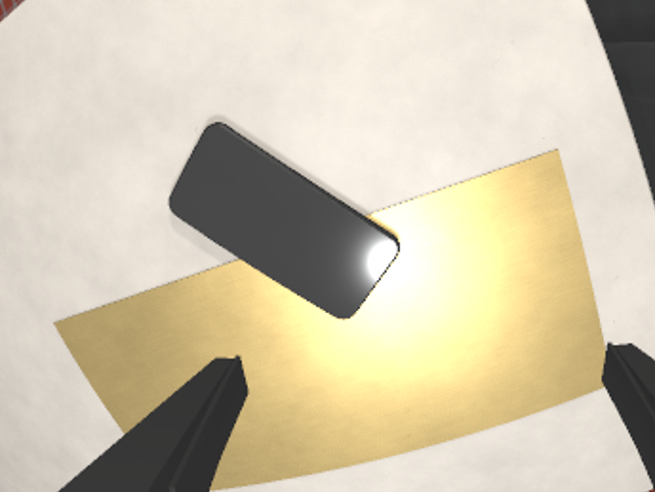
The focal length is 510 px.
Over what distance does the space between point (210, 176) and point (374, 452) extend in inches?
10.78

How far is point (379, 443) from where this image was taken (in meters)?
0.431

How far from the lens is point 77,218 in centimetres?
39.1

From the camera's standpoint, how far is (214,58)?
1.088ft

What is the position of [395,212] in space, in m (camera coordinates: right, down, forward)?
(0.047, -0.023, 0.352)

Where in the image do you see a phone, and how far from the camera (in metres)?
(280,222), 0.357 metres

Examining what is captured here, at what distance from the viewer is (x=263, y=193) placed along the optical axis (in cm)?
35.1

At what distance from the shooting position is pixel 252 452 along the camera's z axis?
1.488 feet

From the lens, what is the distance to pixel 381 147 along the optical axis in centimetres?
33.9

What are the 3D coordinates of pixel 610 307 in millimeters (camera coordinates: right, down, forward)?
(220, 54, 360)

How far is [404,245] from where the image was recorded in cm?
36.0

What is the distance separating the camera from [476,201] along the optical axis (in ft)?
1.121
